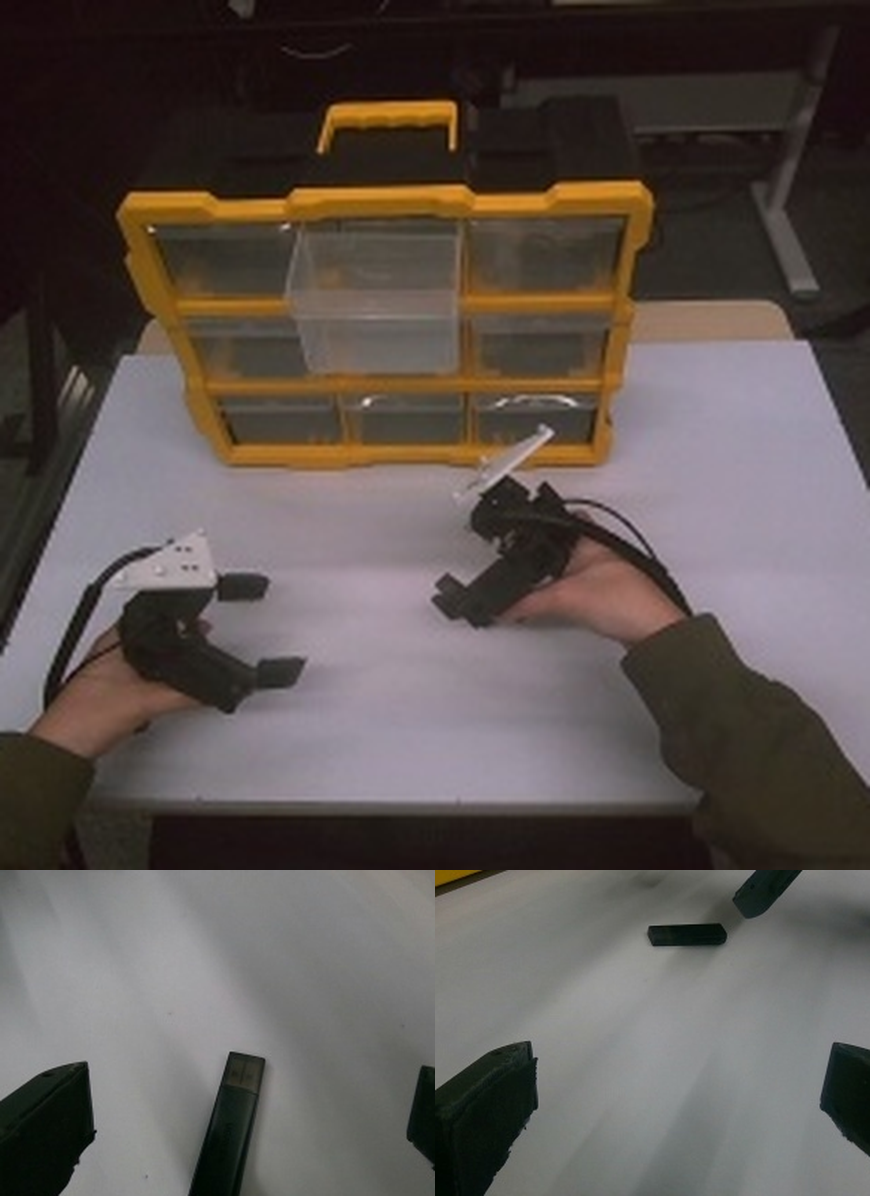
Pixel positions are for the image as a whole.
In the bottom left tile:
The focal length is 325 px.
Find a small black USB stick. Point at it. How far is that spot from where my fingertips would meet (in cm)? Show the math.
Where the fingertips would meet: pixel (242, 1067), depth: about 11.2 cm
Small black USB stick: pixel (226, 1132), depth: about 12.5 cm
Forward = object depth - fingertip depth = 12.5 - 11.2 = 1.3 cm
Right of the fingertips: about -0.5 cm
Down from the fingertips: about 2.6 cm
Straight-line distance = sqrt(forward^2 + right^2 + down^2) = sqrt(1.3^2 + (-0.5)^2 + 2.6^2) = 2.9 cm
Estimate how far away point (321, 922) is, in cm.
16.5
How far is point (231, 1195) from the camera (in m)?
0.12
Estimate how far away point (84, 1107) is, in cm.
8.1
